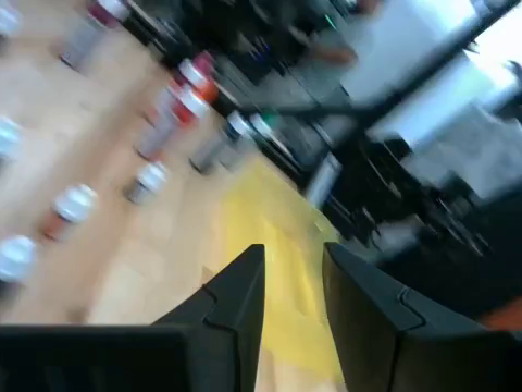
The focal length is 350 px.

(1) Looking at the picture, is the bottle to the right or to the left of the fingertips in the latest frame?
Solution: Left.
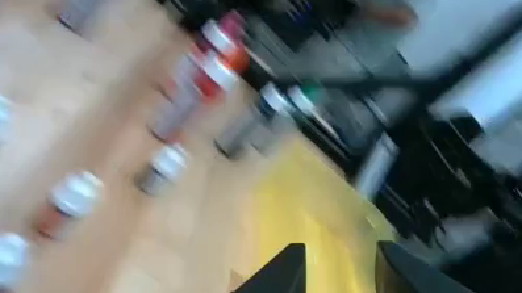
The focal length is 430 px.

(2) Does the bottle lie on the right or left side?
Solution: Left.
